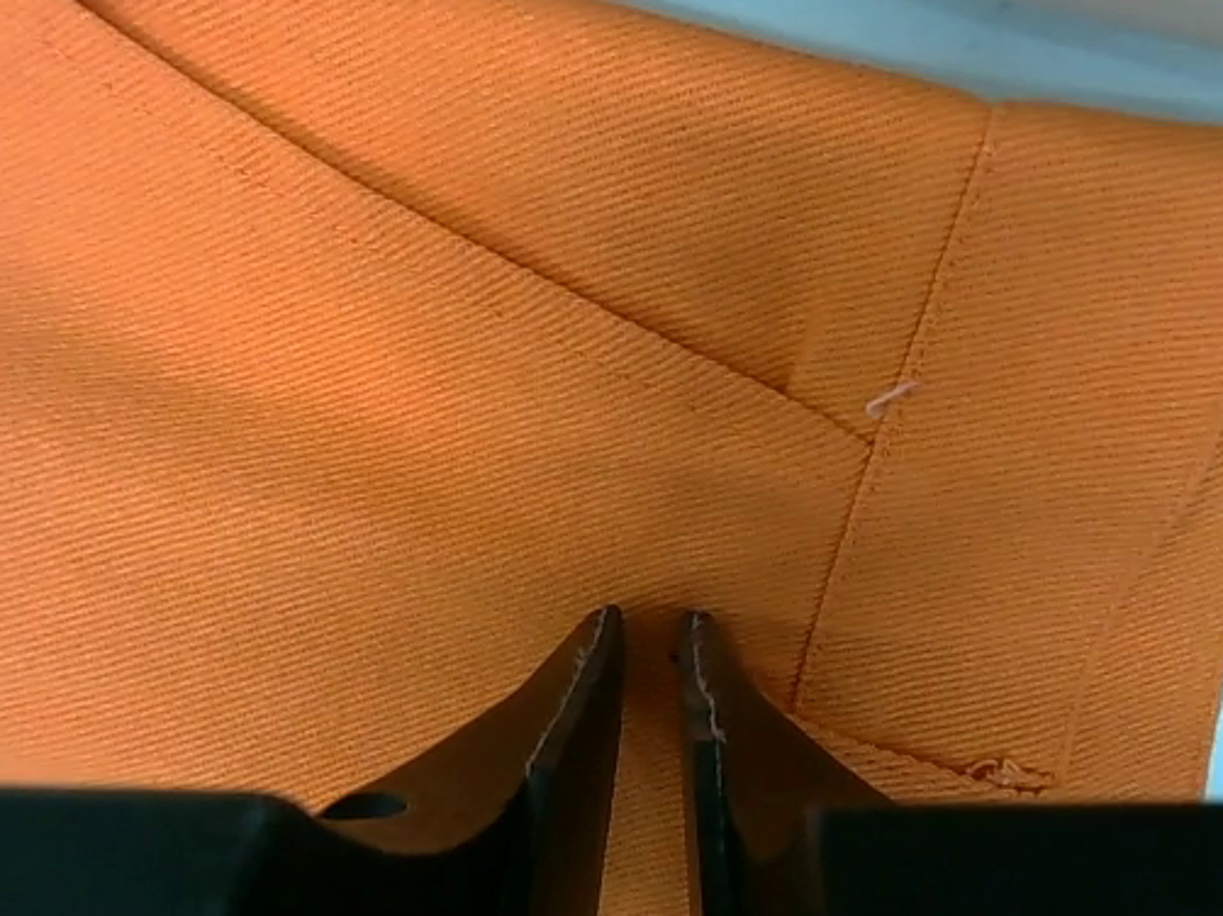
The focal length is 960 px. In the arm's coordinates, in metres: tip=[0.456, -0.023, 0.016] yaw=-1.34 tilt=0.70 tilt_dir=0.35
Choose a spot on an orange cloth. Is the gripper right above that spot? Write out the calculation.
Orange cloth: at (388, 310)
Where the gripper would land: (649, 637)
Error right in the picture ≈ -0.039 m
Error up in the picture ≈ 0.049 m
Picture right, in the arm's axes = (cos(yaw), sin(yaw)) = (cos(-1.34), sin(-1.34)) = (0.229, -0.973)
Picture up, in the arm's axes = (-sin(yaw), cos(yaw)) = (0.973, 0.229)
Move = error right × picture right + error up × picture up = -0.039 × (0.229, -0.973) + 0.049 × (0.973, 0.229) = (0.039, 0.049) m
Target = tip + move = (0.456, -0.023) + (0.039, 0.049) = (0.495, 0.026) m
Length of the move = √(0.039² + 0.049²) = 0.063 m
Lined up (within 0.02 m)? 0.063 ≥ 0.02, so no
